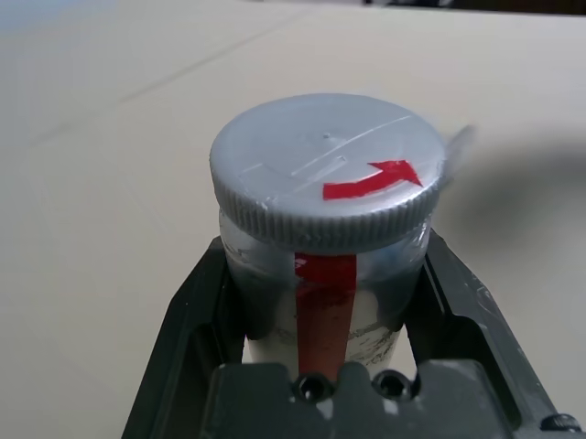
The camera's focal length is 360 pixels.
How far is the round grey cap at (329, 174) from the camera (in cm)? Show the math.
Actual span ~ 4.7 cm
Endpoints: (211, 174), (441, 174)
Apparent span = 441 - 211 = 230 px
Depth = focal length * actual span / apparent span = 360 * 4.7 / 230 = 7.4 cm
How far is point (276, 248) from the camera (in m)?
0.071
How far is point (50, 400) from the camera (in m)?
0.163
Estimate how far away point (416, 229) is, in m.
0.073
